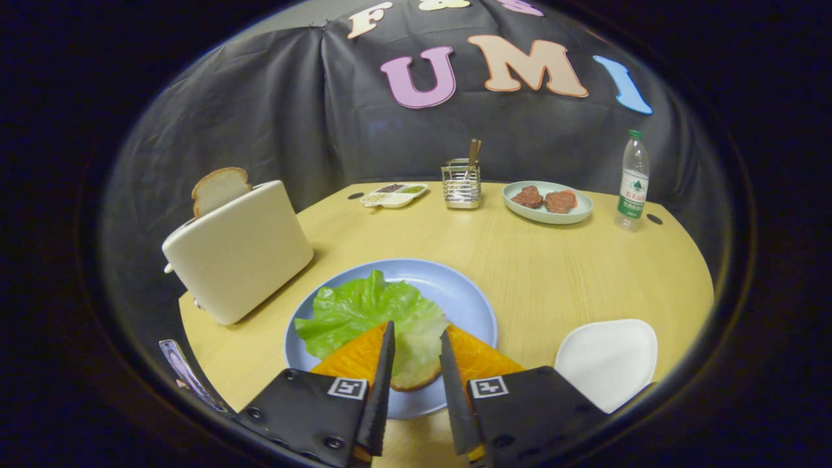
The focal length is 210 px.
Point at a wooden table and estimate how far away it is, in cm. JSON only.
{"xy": [552, 266], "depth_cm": 24.3}
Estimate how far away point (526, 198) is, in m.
0.40
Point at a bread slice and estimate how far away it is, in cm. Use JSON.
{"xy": [409, 380], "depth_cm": 12.3}
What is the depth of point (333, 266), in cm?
32.5
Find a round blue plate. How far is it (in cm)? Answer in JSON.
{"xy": [461, 296], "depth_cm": 20.8}
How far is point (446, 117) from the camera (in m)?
0.63
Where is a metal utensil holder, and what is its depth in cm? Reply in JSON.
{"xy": [461, 184], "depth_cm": 42.9}
